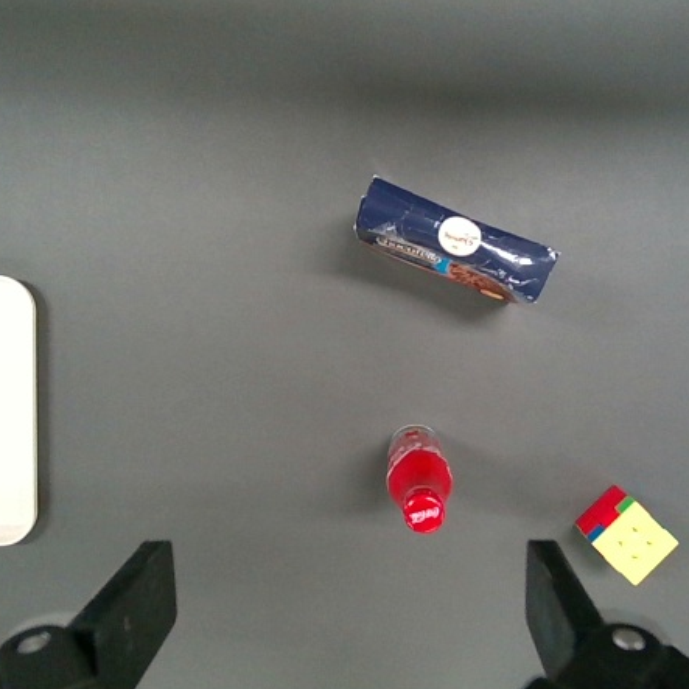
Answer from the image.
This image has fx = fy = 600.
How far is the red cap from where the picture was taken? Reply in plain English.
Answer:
Approximately 40.7 cm.
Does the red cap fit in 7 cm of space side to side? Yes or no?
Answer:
yes
